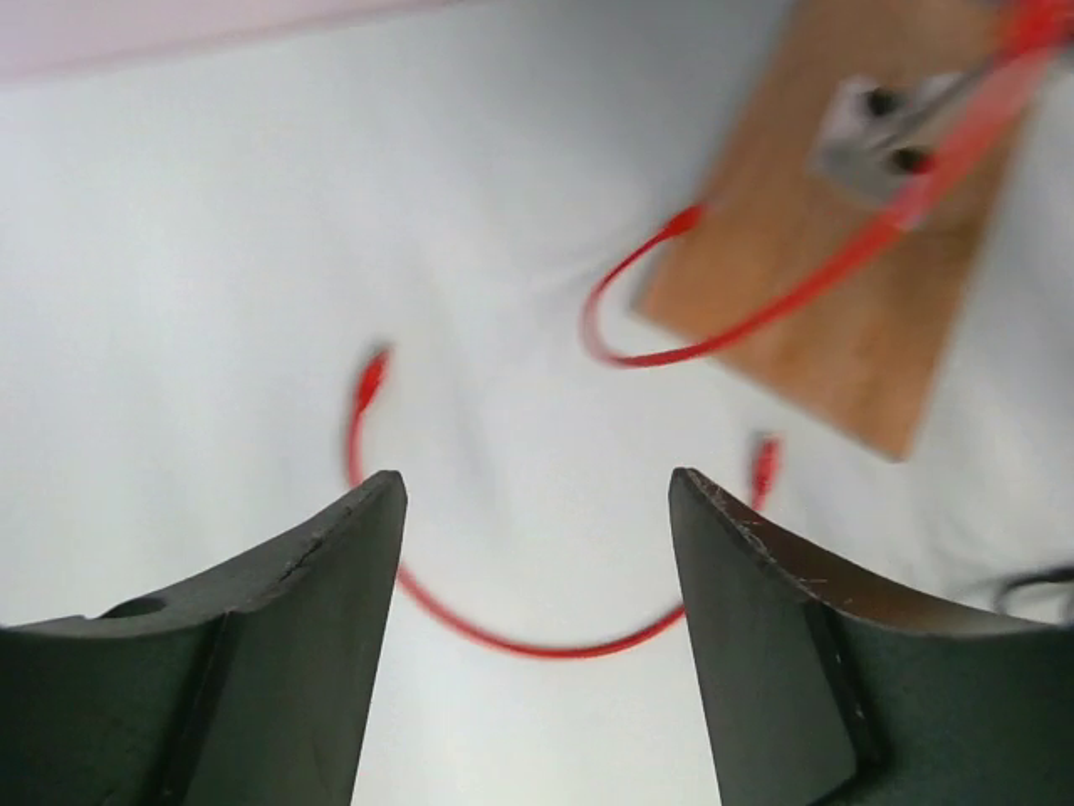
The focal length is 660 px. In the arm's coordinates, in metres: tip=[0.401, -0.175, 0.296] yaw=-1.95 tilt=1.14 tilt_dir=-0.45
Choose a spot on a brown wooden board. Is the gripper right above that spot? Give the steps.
Brown wooden board: pixel (851, 360)
Spot straight below the gripper: (479, 544)
Error right in the image ≈ 0.263 m
Error up in the image ≈ 0.128 m
Image right, in the arm's axes = (cos(yaw), sin(yaw)) = (cos(-1.95), sin(-1.95)) = (-0.370, -0.929)
Image up, in the arm's axes = (-sin(yaw), cos(yaw)) = (0.929, -0.370)
Move = error right × image right + error up × image up = 0.263 × (-0.370, -0.929) + 0.128 × (0.929, -0.370) = (0.022, -0.292) m
Goal = tip + move = (0.401, -0.175) + (0.022, -0.292) = (0.423, -0.467) m
Length of the move = √(0.022² + (-0.292)²) = 0.293 m
Lined up (within 0.02 m)? 0.293 ≥ 0.02, so no
